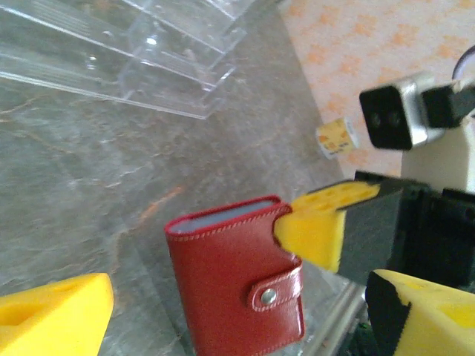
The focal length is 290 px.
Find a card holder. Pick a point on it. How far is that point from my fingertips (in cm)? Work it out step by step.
Where the fingertips would meet: pixel (237, 286), depth ≈ 9.4 cm
Card holder: pixel (240, 282), depth ≈ 16.8 cm
Forward = object depth - fingertip depth = 16.8 - 9.4 = 7.4 cm
Right of the fingertips ≈ 0.2 cm
Down from the fingertips ≈ 2.5 cm
Total distance = √(forward² + right² + down²) = √(7.4² + 0.2² + 2.5²) = 7.8 cm
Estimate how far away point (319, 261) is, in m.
0.16
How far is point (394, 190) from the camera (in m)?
0.16
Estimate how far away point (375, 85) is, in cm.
67.7
